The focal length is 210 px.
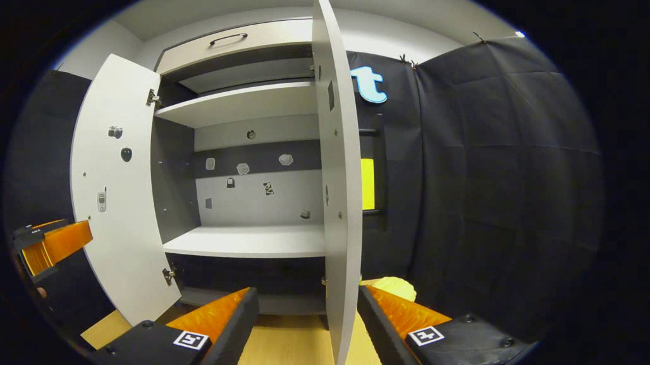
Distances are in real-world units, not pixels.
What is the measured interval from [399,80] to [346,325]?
41.61 inches

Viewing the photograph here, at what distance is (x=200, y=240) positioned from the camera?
1.646 ft

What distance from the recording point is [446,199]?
0.81 meters

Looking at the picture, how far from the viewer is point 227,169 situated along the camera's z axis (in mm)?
680

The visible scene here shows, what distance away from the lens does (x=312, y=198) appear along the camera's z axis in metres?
0.73

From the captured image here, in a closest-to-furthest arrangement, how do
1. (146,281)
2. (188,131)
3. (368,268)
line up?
(146,281)
(188,131)
(368,268)

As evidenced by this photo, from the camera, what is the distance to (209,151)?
666 millimetres

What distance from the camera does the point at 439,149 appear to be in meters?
0.82

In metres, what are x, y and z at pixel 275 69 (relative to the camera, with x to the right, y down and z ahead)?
(-0.146, -0.424, 0.554)

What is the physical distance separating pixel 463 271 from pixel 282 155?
38.60 inches

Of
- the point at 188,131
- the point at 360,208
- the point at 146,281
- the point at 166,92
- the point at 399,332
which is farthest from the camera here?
the point at 188,131

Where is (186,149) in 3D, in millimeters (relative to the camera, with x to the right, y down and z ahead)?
(-496, -151, 602)

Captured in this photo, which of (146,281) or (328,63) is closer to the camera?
(328,63)

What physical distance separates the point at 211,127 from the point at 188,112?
7.66 inches

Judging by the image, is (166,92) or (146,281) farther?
(166,92)

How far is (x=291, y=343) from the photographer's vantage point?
39.9cm

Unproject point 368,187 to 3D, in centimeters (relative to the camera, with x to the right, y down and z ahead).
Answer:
(17.0, 1.9, 76.8)

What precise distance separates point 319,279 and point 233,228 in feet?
1.21

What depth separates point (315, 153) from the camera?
71.7 cm

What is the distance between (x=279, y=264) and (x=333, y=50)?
0.76 metres

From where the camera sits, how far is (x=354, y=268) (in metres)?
0.19

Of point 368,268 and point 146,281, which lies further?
point 368,268

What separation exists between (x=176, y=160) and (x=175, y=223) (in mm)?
240
